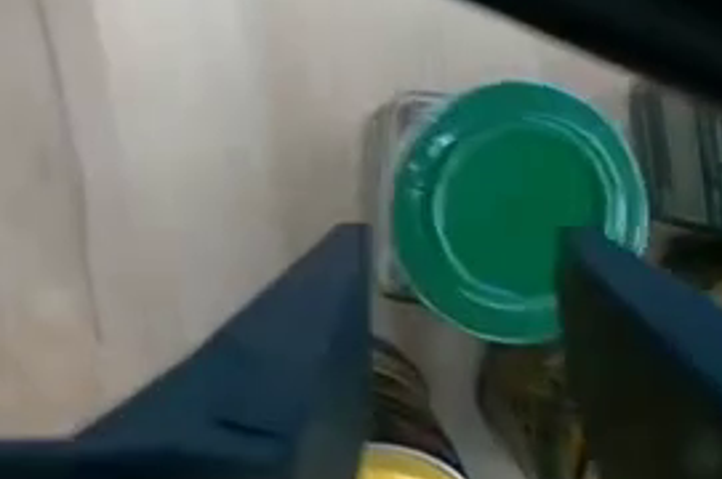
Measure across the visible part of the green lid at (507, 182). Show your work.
Actual size ≈ 4.5 cm
Opposite edges: (507, 81), (507, 344)
Apparent size = 344 − 81 = 263 px
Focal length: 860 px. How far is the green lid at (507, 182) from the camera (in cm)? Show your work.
Depth = focal length × actual size / apparent size = 860 × 4.5 / 263 = 14.7 cm
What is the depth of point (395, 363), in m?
0.24
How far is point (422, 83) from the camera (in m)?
0.26
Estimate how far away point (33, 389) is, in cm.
28.5
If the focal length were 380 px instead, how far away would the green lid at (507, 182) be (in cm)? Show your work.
Depth = focal length × actual size / apparent size = 380 × 4.5 / 263 = 6.5 cm
